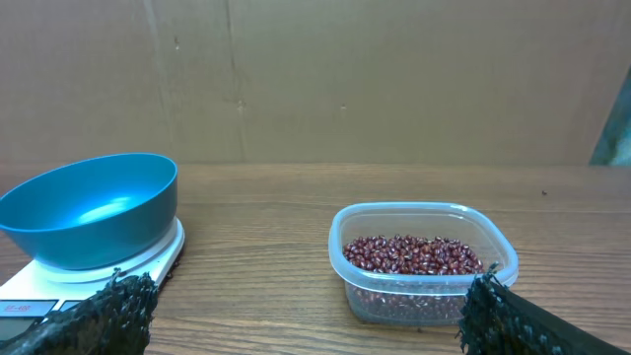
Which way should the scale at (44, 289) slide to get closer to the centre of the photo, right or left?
Right
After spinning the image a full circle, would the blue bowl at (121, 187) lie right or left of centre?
Left
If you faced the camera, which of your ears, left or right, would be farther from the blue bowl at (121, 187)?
Left
